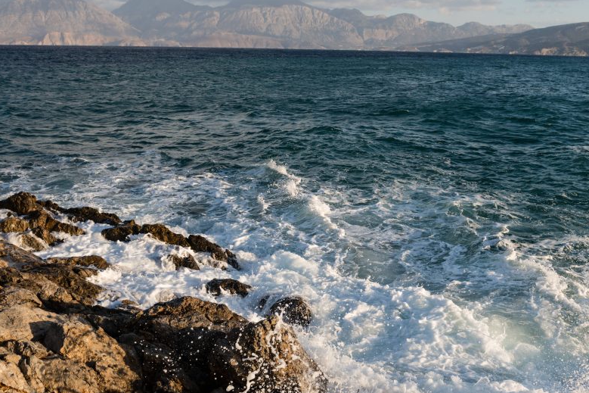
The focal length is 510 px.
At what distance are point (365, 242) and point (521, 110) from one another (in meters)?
29.4

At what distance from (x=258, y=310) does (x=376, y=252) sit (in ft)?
15.3

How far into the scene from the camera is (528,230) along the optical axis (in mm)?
16152

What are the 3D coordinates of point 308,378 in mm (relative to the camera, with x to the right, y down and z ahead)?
(234, 3095, 8454)

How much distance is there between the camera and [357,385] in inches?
349

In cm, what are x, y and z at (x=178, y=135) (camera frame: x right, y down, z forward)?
(-685, -358, 3153)

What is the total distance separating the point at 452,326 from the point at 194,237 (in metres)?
7.94

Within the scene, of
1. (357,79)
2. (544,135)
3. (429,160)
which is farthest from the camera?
(357,79)

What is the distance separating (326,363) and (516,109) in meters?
36.6

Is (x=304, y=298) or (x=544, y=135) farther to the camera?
(x=544, y=135)

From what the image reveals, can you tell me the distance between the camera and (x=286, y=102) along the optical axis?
44808 millimetres

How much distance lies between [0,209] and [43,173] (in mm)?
6601

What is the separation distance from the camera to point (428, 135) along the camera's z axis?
30.7 m

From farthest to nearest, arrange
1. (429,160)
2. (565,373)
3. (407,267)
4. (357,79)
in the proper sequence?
(357,79)
(429,160)
(407,267)
(565,373)

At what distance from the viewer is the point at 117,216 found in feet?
58.5

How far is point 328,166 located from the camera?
80.1ft

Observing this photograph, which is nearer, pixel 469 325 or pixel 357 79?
pixel 469 325

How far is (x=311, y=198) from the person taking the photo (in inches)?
785

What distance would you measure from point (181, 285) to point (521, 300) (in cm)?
850

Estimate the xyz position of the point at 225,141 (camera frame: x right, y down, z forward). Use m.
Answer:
(-3.90, -3.15, 30.09)

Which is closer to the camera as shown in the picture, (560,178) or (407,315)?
(407,315)

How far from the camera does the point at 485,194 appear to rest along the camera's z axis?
19688 mm

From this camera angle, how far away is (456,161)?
24.6 meters
